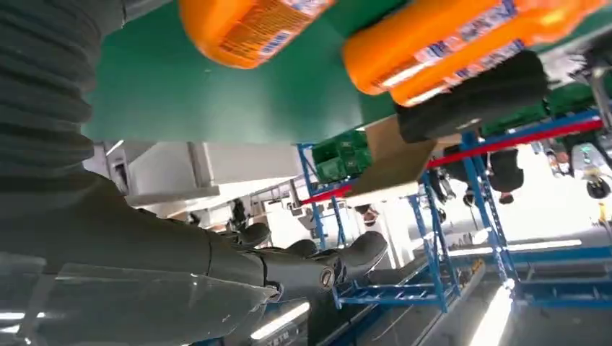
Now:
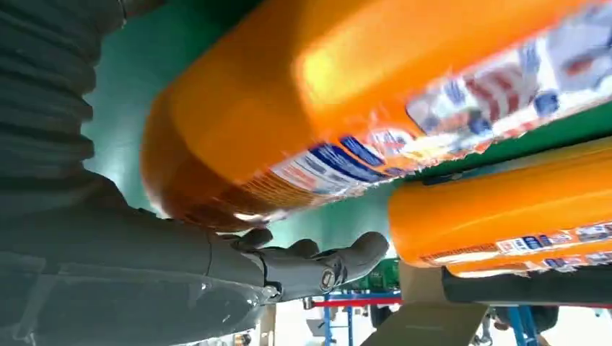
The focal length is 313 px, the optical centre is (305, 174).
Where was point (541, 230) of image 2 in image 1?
[438, 36]
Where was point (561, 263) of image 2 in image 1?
[467, 72]
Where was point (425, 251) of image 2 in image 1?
[373, 77]
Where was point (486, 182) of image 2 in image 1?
[404, 14]
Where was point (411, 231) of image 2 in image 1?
[361, 65]
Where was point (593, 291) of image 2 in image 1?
[498, 98]
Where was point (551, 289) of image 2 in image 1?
[470, 104]
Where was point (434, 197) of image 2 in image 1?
[373, 35]
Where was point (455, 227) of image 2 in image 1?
[388, 52]
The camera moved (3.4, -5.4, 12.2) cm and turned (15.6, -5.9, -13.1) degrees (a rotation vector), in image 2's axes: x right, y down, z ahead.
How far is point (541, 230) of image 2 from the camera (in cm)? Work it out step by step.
Match in image 1: (438, 36)
Lens distortion: small
Corrected for the turn = (438, 36) rotated by (-15.6, 5.9, 13.1) degrees = (486, 160)
Disparity in y = 160 - 230 = -70 px
Pixels from centre = 160 - 174 = -14 px
Depth = (focal length · move down - pixels from centre · move ahead) / disparity = (313 · (-5.4) - (-14) · 12.2) / (-70) = (-1690.2 - (-170.8)) / (-70) = -1519.4 / (-70) = 21.7 cm
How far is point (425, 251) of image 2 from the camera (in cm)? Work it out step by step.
Match in image 1: (373, 77)
Lens distortion: small
Corrected for the turn = (373, 77) rotated by (-15.6, 5.9, 13.1) degrees = (415, 184)
Disparity in y = 184 - 251 = -67 px
Pixels from centre = 184 - 174 = 10 px
Depth = (focal length · move down - pixels from centre · move ahead) / disparity = (313 · (-5.4) - 10 · 12.2) / (-67) = (-1690.2 - 122) / (-67) = -1812.2 / (-67) = 27.0 cm
